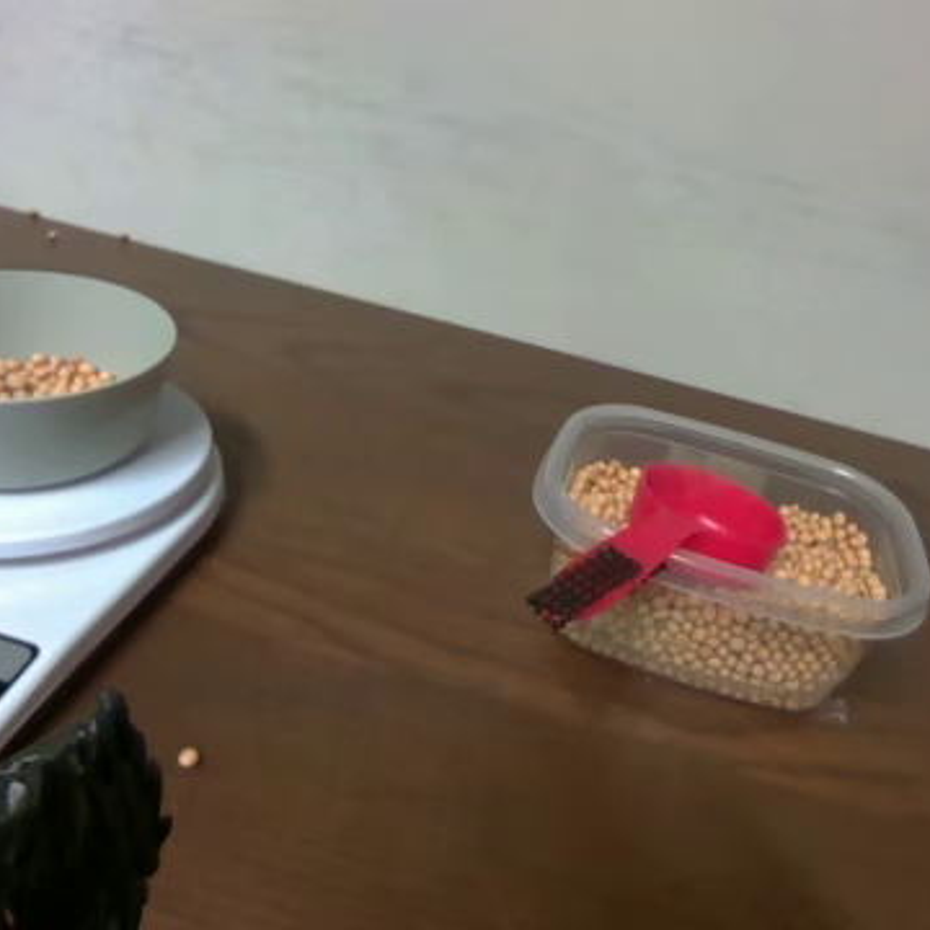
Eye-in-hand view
What is the lateral distance, with direction, from the gripper tips to the red scoop? Tell me briefly.
Best guess: 6.2 cm to the right.
How far are the gripper fingertips from the bowl at <24, 443>? Tell me briefly.
Around 27.5 cm, I'd say.
